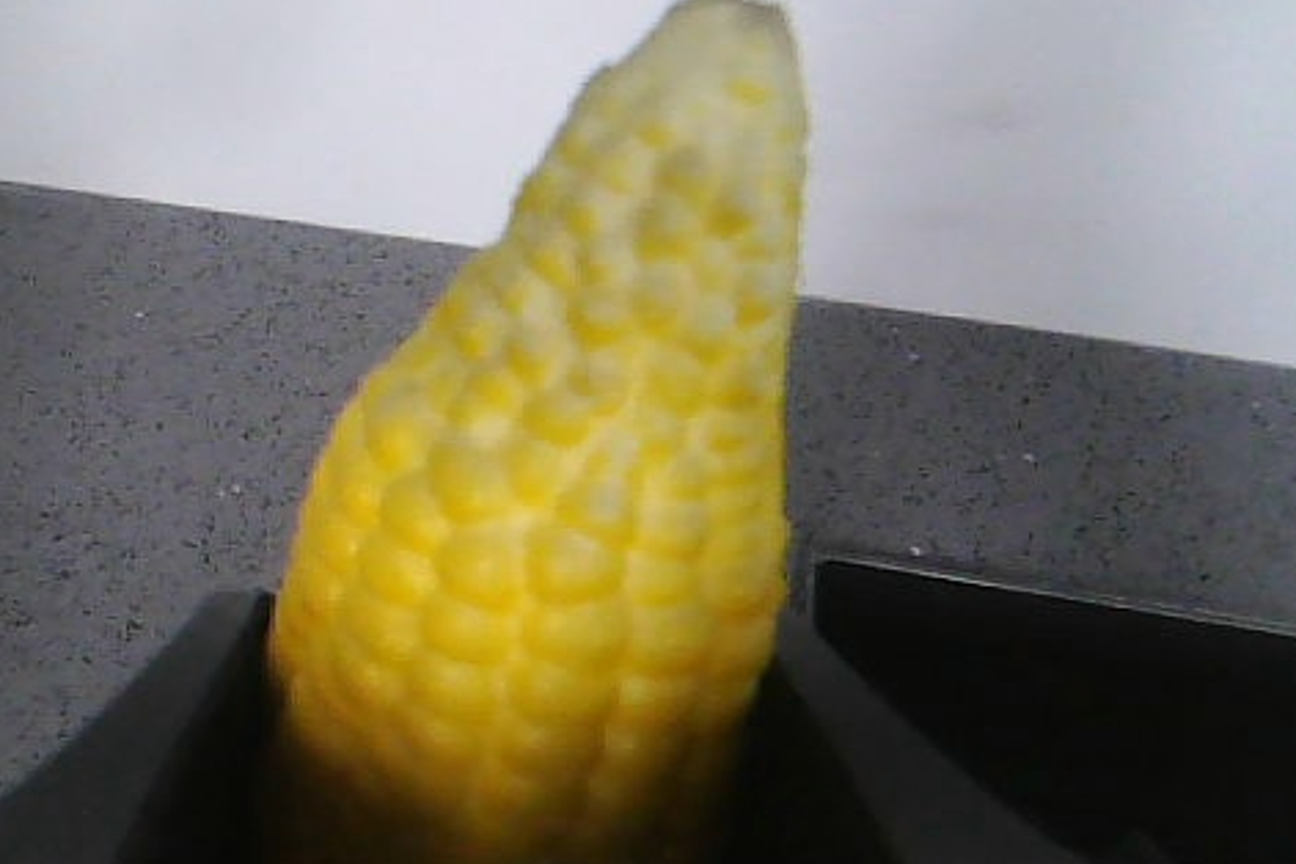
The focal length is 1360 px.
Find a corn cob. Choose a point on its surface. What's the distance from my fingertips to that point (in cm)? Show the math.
Where the fingertips would meet: at (501, 694), depth ≈ 12.0 cm
Corn cob: at (529, 609), depth ≈ 8.9 cm
Ahead = object depth − fingertip depth = 8.9 − 12.0 = -3.1 cm
Right of the fingertips ≈ 0.2 cm
Down from the fingertips ≈ -1.3 cm
Straight-line distance = √(ahead² + right² + down²) = √((-3.1)² + 0.2² + (-1.3)²) = 3.4 cm
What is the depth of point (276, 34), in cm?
46.9
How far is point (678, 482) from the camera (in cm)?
9.1
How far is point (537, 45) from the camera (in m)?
0.449
